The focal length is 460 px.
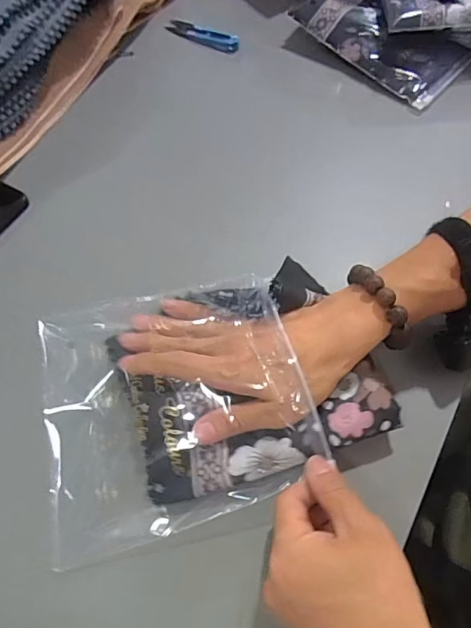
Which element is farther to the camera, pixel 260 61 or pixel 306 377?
pixel 260 61

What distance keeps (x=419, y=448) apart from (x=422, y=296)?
0.399 ft

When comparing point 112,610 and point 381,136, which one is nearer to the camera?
point 112,610

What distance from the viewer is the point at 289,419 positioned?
318 millimetres

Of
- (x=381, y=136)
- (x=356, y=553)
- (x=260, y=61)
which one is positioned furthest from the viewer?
(x=260, y=61)

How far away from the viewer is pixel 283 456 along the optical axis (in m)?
0.320

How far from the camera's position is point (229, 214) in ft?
1.850

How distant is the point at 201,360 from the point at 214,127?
1.077 ft

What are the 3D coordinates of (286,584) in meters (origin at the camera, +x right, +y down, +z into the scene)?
(0.029, 0.152, 0.248)

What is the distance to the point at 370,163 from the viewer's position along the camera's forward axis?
524 millimetres

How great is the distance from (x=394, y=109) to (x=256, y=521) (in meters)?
0.452

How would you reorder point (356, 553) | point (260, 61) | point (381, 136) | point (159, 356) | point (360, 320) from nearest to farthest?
point (356, 553) < point (360, 320) < point (159, 356) < point (381, 136) < point (260, 61)

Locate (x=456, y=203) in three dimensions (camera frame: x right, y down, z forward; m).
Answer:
(0.269, -0.132, 0.535)

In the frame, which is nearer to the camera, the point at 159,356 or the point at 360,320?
the point at 360,320

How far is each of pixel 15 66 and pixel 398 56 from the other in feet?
1.337

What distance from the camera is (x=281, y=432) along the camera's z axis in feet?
1.081

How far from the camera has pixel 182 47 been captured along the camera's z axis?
0.585 m

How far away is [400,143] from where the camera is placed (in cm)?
50.9

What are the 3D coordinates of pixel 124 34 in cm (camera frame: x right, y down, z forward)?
(-13.1, -33.7, 59.1)

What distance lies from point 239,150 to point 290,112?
73 mm

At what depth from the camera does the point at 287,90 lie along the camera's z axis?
0.550 m

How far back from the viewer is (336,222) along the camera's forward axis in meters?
0.563

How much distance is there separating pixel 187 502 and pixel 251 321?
0.140 m
